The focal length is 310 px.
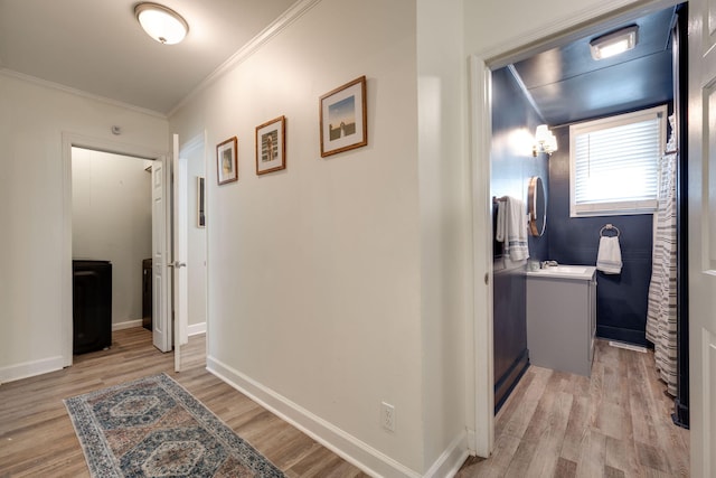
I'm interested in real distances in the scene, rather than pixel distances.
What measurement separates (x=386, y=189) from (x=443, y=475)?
1370mm

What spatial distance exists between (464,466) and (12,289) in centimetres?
369

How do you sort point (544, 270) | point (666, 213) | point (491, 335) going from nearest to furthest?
1. point (491, 335)
2. point (666, 213)
3. point (544, 270)

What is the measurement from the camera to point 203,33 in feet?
6.98

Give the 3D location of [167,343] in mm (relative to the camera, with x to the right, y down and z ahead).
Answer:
(-1950, 1064, 3201)

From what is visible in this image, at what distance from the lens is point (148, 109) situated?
3.34m

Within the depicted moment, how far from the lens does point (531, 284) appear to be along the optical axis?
2842 millimetres

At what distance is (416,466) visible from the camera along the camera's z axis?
137 cm

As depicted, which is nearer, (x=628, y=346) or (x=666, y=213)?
(x=666, y=213)

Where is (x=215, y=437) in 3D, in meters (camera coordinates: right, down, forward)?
(-0.82, 1.14, 1.81)

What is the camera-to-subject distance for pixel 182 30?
202 cm

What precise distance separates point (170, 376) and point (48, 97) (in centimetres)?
272

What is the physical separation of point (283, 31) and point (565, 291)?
2.94m

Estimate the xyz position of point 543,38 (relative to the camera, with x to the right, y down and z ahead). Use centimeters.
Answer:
(83, -90, 140)

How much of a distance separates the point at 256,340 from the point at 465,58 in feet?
7.29

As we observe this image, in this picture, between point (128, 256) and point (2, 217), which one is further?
point (128, 256)

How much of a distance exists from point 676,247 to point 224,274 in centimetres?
333

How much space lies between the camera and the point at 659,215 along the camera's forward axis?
111 inches

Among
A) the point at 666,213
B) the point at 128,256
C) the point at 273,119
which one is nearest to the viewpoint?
the point at 273,119

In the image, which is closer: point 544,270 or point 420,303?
point 420,303

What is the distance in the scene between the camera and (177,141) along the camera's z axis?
2611 millimetres

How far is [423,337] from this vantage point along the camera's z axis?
4.47 ft

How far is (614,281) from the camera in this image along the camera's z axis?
3.42m
